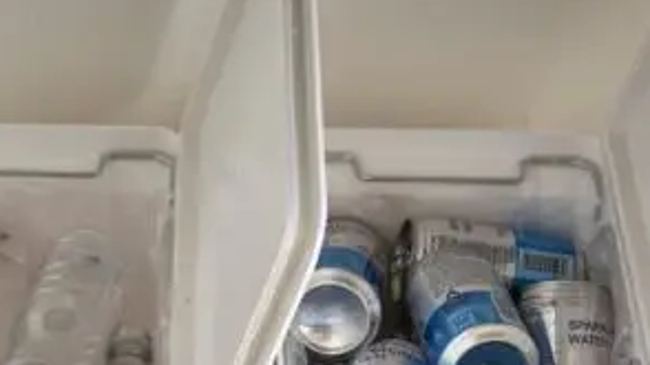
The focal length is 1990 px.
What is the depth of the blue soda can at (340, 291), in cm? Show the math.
Endpoints: (367, 224), (318, 362)
Actual size ≈ 10.2 cm
Size in pixels = √((367 − 318)² + (362 − 224)²) = 146 px
Distance = focal length × actual size / size in pixels = 1990 × 10.2 / 146 = 139.0 cm
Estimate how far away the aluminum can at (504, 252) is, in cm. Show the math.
Endpoints: (395, 250), (583, 261)
Actual size ≈ 13.8 cm
Size in pixels = √((583 − 395)² + (261 − 250)²) = 188 px
Distance = focal length × actual size / size in pixels = 1990 × 13.8 / 188 = 146.1 cm
